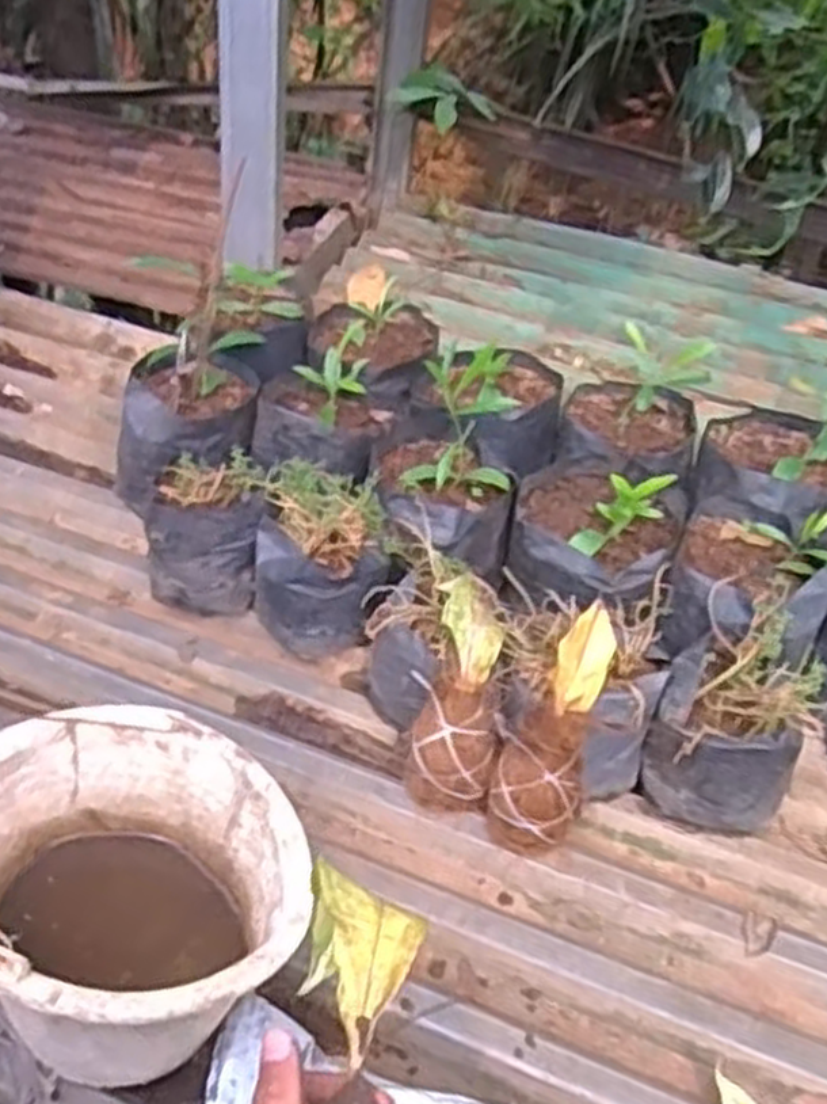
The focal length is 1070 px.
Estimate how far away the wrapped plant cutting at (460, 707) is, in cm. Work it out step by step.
Edge pixels: (483, 582), (434, 809)
True size ≈ 19.7 cm
Size in pixels = √((483 - 434)² + (809 - 582)²) = 232 px
Depth = focal length × true size / size in pixels = 1070 × 19.7 / 232 = 90.9 cm
